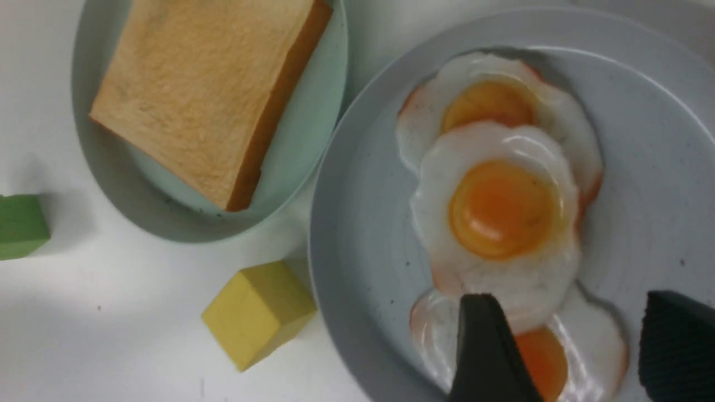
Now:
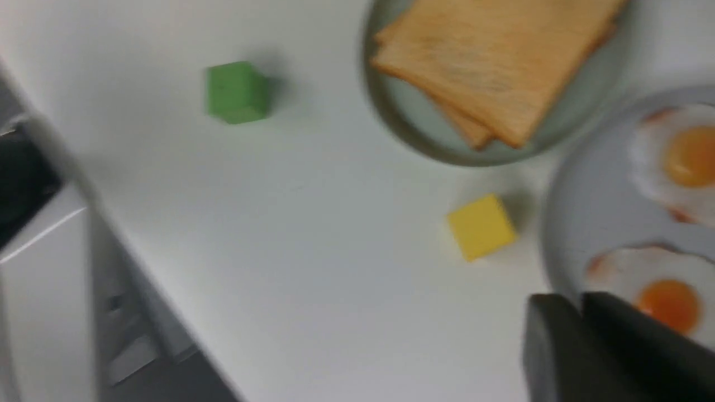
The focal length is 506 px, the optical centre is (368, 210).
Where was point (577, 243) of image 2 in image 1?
[384, 290]
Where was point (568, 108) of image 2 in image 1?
[321, 118]
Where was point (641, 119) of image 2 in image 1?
[400, 102]
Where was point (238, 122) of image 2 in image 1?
[27, 255]
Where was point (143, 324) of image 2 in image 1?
out of view
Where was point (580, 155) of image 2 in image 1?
[344, 178]
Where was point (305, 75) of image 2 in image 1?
[67, 178]
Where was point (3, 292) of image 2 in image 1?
out of view
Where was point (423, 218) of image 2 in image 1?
hidden
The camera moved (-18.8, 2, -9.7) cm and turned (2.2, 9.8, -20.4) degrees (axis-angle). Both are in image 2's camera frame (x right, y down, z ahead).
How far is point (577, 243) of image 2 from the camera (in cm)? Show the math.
Match in image 1: (384, 290)
Lens distortion: small
Corrected for the turn = (384, 290) rotated by (-2.2, -9.8, 20.4) degrees = (265, 296)
Shift in x = 265 - 577 = -312 px
Pixels from centre = 265 - 368 = -103 px
Depth = (focal length · move right - pixels from centre · move ahead) / shift = (506 · (-18.8) - (-103) · (-9.7)) / (-312) = (-9512.8 - 999.1) / (-312) = -10511.9 / (-312) = 33.7 cm
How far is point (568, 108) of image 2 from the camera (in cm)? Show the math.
Match in image 1: (321, 118)
Lens distortion: small
Corrected for the turn = (321, 118) rotated by (-2.2, -9.8, 20.4) degrees = (267, 109)
Shift in x = 267 - 568 = -301 px
Pixels from centre = 267 - 368 = -101 px
Depth = (focal length · move right - pixels from centre · move ahead) / shift = (506 · (-18.8) - (-101) · (-9.7)) / (-301) = (-9512.8 - 979.7) / (-301) = -10492.5 / (-301) = 34.9 cm
